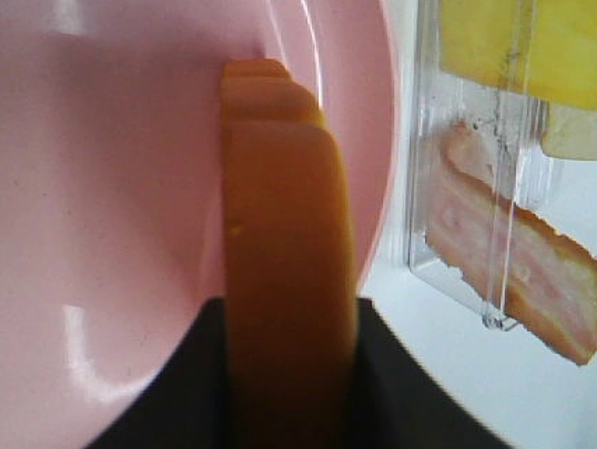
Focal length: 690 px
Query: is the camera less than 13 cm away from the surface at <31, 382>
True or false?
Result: false
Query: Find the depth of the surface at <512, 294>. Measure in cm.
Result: I'd say 27 cm.
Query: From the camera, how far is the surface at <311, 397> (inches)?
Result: It's about 4 in away.
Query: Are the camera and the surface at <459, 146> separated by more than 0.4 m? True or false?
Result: false
